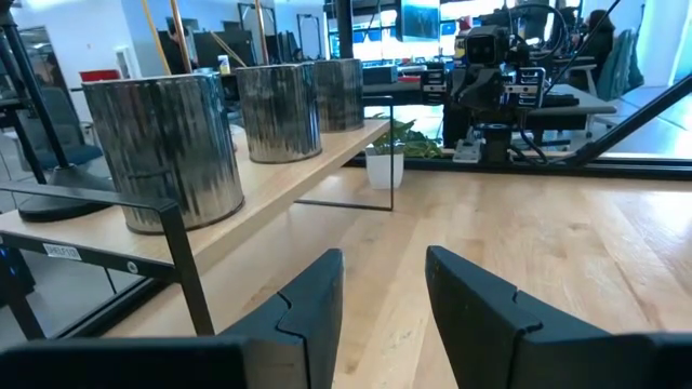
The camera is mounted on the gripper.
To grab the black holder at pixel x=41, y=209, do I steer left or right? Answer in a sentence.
With respect to the fingers, the black holder at pixel x=41, y=209 is located on the left.

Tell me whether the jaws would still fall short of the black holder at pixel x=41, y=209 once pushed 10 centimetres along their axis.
Yes.

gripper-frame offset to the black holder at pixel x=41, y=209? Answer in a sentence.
Using the gripper's own axes, the move from the fingertips to the black holder at pixel x=41, y=209 is 22.2 centimetres left, 3.3 centimetres down and 12.5 centimetres forward.

